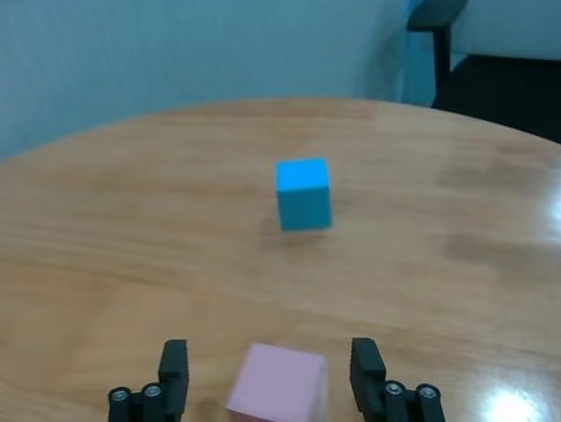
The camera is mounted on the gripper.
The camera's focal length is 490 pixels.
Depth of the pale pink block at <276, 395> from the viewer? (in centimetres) 17.6 centimetres from the camera.
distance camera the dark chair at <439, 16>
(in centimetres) About 101.2 centimetres from the camera.
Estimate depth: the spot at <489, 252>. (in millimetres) The depth is 264 millimetres.
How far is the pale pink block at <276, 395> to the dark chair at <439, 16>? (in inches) Roughly 39.5 inches in a straight line.
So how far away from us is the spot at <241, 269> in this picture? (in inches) About 10.8 inches.
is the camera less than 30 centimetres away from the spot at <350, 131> No.
